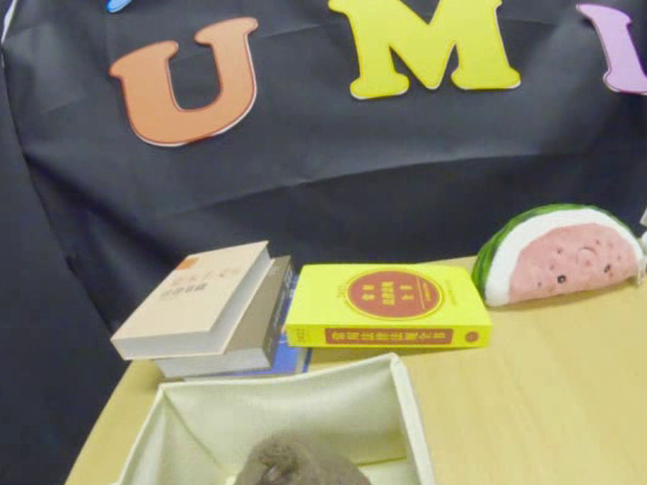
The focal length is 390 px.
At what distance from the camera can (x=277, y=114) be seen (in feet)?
2.52

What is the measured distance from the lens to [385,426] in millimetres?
254

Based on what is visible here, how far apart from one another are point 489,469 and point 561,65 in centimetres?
90.5

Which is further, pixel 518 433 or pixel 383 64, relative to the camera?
pixel 383 64

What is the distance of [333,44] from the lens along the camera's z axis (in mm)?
715

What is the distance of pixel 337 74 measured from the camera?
737 millimetres

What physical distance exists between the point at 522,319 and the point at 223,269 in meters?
0.45

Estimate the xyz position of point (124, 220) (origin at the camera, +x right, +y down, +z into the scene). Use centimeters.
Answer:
(-45.4, -8.2, 81.5)

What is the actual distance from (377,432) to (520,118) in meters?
0.77

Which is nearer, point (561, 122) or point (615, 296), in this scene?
point (615, 296)

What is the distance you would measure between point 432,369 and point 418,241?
44.4 centimetres

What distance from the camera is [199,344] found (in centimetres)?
42.8

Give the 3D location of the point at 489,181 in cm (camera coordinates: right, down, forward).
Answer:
(34.5, -16.4, 77.3)

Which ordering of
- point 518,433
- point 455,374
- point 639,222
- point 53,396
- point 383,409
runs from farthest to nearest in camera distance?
point 639,222 > point 53,396 > point 455,374 > point 518,433 > point 383,409

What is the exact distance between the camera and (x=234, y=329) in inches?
18.13

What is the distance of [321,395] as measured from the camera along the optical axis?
24.3cm

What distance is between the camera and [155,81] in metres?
0.74

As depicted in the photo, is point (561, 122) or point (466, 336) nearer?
point (466, 336)

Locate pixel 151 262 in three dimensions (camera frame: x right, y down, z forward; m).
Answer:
(-0.409, 0.035, 0.866)

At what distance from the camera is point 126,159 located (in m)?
0.79

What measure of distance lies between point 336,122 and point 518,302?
20.67 inches

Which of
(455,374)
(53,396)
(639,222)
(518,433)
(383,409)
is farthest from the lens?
(639,222)

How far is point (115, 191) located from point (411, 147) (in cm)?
65.2
